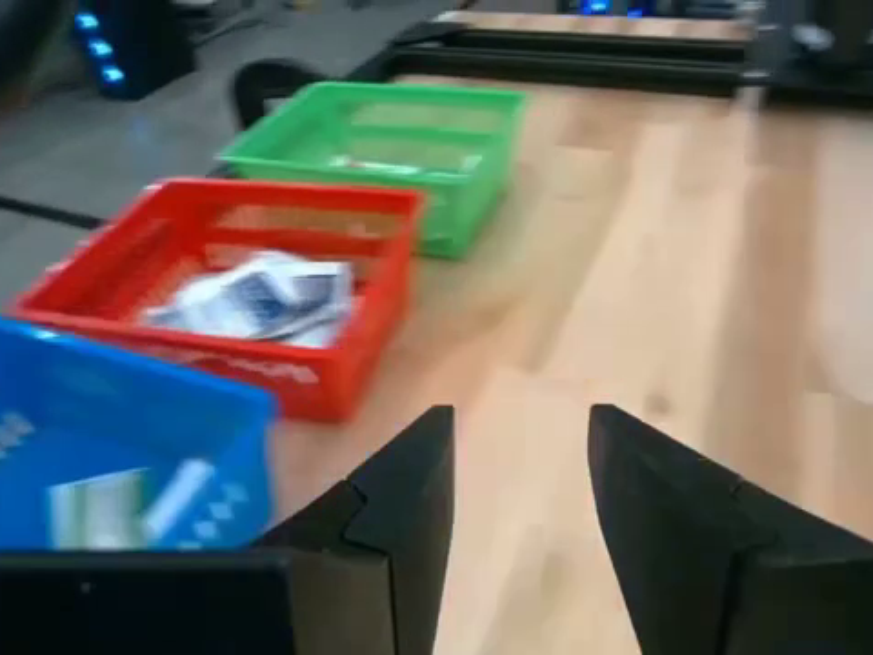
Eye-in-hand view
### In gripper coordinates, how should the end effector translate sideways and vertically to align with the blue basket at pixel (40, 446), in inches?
Left 7.9 in / down 3.1 in.

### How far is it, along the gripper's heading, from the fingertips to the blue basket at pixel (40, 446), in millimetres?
127 mm.

